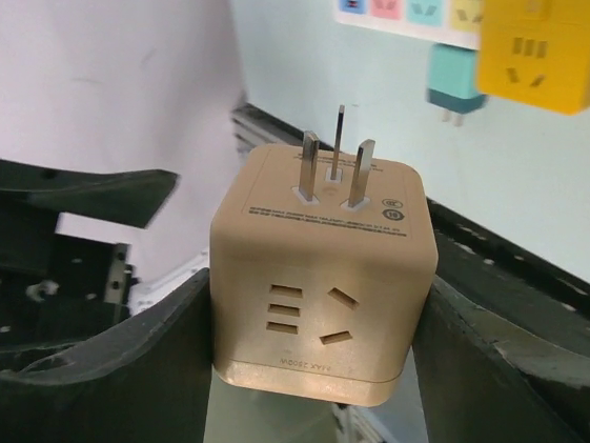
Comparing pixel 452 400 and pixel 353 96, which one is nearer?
pixel 452 400

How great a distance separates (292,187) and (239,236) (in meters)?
0.02

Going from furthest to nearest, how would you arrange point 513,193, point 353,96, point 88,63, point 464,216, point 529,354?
1. point 88,63
2. point 353,96
3. point 464,216
4. point 513,193
5. point 529,354

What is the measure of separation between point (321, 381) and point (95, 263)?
0.710ft

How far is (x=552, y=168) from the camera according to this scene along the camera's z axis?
314mm

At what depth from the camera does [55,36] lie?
0.62m

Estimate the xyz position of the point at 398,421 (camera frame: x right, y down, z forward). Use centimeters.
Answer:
(16.5, 31.9, 71.4)

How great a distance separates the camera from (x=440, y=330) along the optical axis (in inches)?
3.83

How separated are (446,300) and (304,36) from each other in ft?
1.56

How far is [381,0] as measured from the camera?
351 millimetres

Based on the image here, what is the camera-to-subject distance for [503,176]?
1.162ft

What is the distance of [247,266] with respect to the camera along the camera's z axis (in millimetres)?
110

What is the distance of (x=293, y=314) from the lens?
0.383ft

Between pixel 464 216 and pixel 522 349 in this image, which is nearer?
pixel 522 349

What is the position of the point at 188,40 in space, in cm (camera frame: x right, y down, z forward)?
(-16.4, -28.1, 70.6)

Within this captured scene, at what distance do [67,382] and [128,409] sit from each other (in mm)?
17

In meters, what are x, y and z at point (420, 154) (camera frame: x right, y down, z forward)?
(0.121, -0.065, 0.430)

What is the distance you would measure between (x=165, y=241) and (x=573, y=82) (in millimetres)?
755

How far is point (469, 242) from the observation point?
0.42m

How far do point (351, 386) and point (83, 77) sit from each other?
2.183 feet

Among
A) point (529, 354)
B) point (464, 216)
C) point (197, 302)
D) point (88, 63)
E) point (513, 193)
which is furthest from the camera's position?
point (88, 63)

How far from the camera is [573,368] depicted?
6.1 cm
